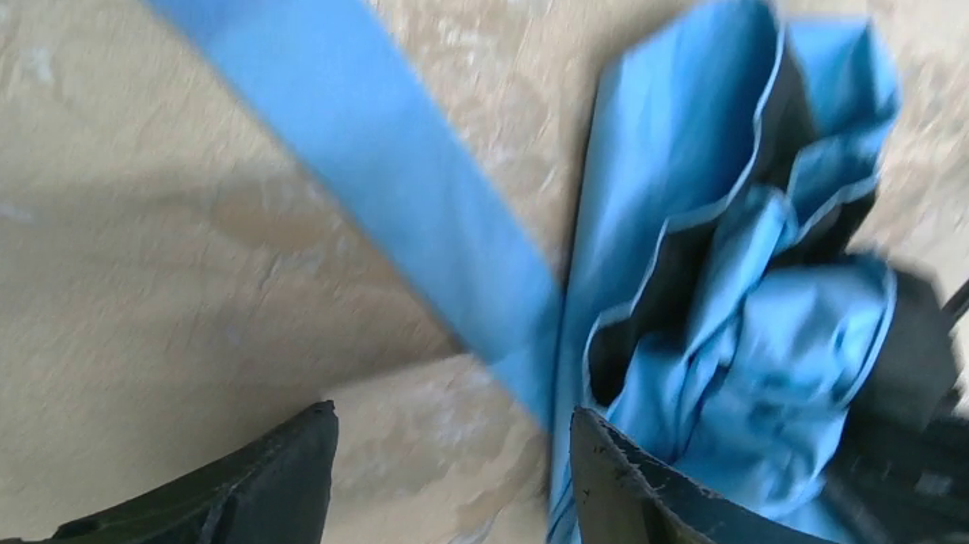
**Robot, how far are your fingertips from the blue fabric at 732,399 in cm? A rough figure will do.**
About 8 centimeters.

